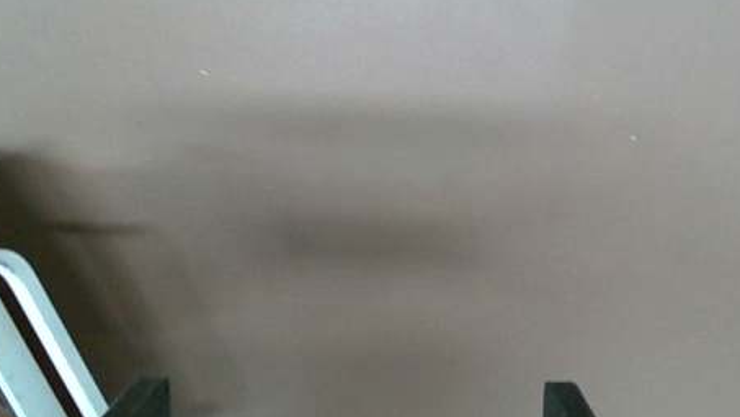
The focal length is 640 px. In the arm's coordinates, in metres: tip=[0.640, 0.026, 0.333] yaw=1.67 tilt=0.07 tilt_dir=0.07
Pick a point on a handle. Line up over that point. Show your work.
Handle: at (12, 334)
Where the gripper would land: (381, 122)
Error right in the image ≈ -0.213 m
Error up in the image ≈ -0.095 m
Image right, in the arm's axes = (cos(yaw), sin(yaw)) = (cos(1.67), sin(1.67)) = (-0.099, 0.995)
Image up, in the arm's axes = (-sin(yaw), cos(yaw)) = (-0.995, -0.099)
Move = error right * image right + error up * image up = -0.213 * (-0.099, 0.995) + (-0.095) * (-0.995, -0.099) = (0.116, -0.203) m
Target = tip + move = (0.640, 0.026) + (0.116, -0.203) = (0.756, -0.177) m
Distance to move = sqrt(0.116^2 + (-0.203)^2) = 0.234 m
Lined up to begin with (within 0.02 m)? 0.234 >= 0.02, so no
